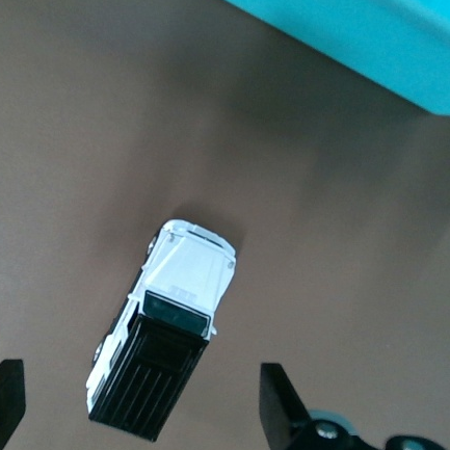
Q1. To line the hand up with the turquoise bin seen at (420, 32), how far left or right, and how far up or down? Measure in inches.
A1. 4.3 inches to the right, 5.3 inches up.

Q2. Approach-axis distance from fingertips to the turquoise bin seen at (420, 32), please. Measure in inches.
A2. 0.3 inches.

